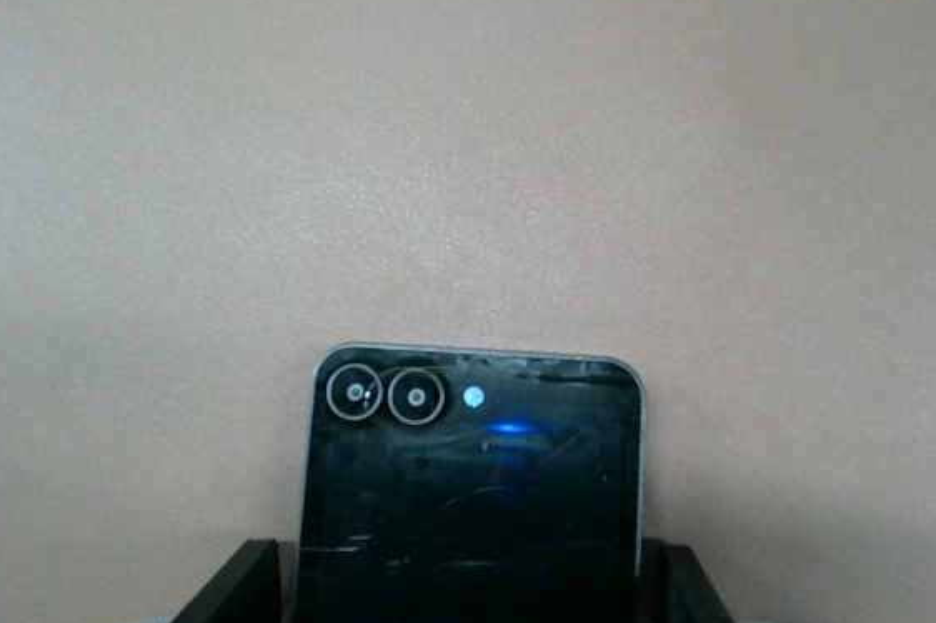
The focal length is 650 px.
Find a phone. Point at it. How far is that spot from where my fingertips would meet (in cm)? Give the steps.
Where the fingertips would meet: pixel (474, 560), depth ≈ 16.4 cm
Phone: pixel (467, 573), depth ≈ 13.9 cm
Forward = object depth − fingertip depth = 13.9 − 16.4 = -2.5 cm
Right of the fingertips ≈ 0.0 cm
Down from the fingertips ≈ -0.6 cm
Straight-line distance = √(forward² + right² + down²) = √((-2.5)² + 0.0² + (-0.6)²) = 2.6 cm
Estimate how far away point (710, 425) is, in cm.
15.1
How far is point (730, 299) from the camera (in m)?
0.15
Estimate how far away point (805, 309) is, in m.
0.15
